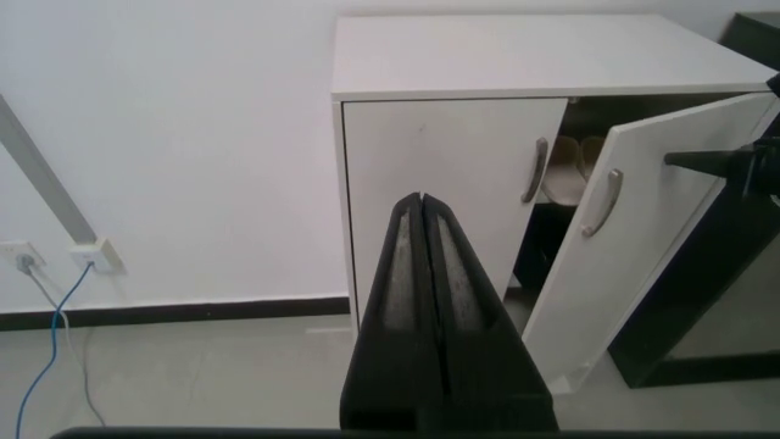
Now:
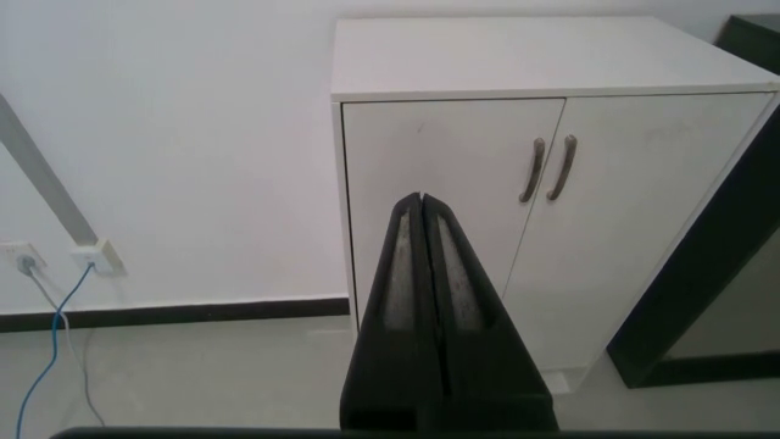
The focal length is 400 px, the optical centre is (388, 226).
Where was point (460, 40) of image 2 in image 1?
[461, 39]
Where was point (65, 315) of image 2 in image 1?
[64, 313]
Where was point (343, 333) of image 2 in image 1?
[342, 333]
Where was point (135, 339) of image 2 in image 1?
[135, 338]
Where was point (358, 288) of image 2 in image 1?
[359, 287]
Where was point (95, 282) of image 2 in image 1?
[95, 280]
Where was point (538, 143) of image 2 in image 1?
[540, 143]
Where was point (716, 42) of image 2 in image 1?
[720, 40]
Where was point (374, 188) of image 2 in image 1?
[375, 188]
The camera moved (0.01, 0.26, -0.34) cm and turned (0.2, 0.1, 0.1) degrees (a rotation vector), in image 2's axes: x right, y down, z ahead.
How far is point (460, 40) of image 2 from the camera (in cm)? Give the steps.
Match in image 1: (461, 39)
Lens distortion: small
Without the rotation = (461, 39) rotated by (-0.2, -0.1, -0.1) degrees = (460, 41)
Disparity in y = 41 - 40 = 1 px, too small to triangulate
Estimated depth ≈ 52.5 cm
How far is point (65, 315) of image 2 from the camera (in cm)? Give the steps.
Match in image 1: (64, 313)
Lens distortion: small
Without the rotation = (64, 313) rotated by (-0.2, -0.1, -0.1) degrees = (63, 315)
Disparity in x = 63 - 65 = -2 px, too small to triangulate
Estimated depth ≈ 102.0 cm
